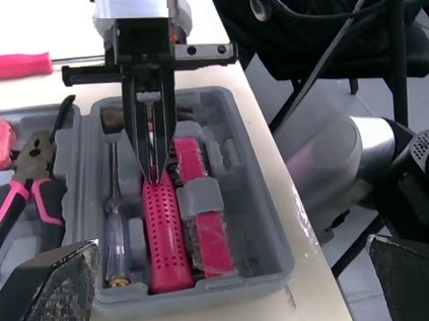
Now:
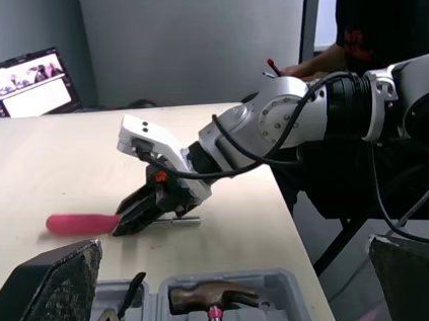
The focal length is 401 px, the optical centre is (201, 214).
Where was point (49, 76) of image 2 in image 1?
out of view
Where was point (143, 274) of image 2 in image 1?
[73, 97]
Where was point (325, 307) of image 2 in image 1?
[261, 121]
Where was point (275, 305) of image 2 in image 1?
[211, 122]
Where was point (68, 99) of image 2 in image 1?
out of view
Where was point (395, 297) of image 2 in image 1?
on the gripper
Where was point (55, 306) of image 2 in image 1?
on the gripper
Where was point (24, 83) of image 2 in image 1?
out of view
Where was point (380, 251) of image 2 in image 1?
on the gripper
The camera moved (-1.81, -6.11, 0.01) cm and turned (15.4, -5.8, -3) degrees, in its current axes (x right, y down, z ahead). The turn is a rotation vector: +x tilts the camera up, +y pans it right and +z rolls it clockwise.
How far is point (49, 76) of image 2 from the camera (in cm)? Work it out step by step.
Same point in image 1: out of view, so can't triangulate
Depth by eye ≈ 111.0 cm
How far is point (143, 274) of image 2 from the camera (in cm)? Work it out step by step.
Same point in image 1: (73, 97)
Lens distortion: small
Corrected for the turn = (73, 97) rotated by (-15.4, 5.8, 3) degrees = (124, 204)
Shift in y = 204 - 274 = -70 px
Pixels from centre = 204 - 214 = -10 px
Depth = (focal length * move down - pixels from centre * move ahead) / shift = (401 * (-6.11) - (-10) * 0.01) / (-70) = (-2450.11 - (-0.1)) / (-70) = -2450.01 / (-70) = 35.0 cm
